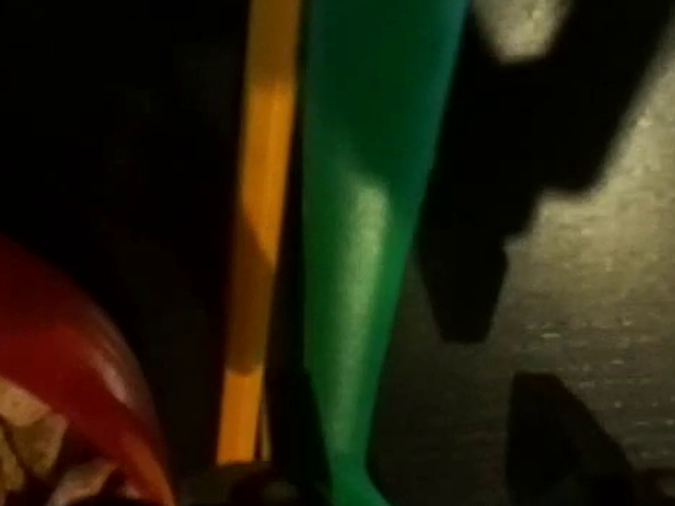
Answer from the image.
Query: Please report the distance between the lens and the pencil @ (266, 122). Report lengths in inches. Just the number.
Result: 6
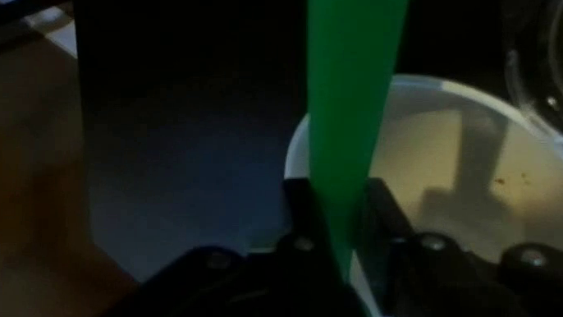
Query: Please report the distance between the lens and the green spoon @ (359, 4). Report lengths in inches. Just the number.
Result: 5
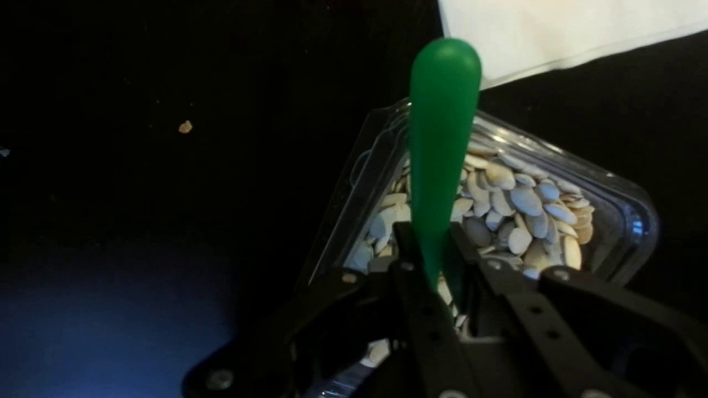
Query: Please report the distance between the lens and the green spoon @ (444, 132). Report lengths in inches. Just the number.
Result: 5
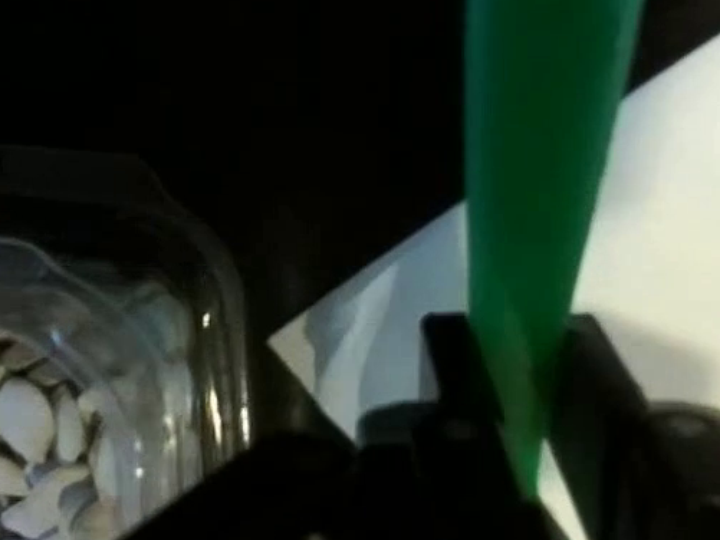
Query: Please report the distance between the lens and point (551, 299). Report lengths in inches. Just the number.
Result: 6
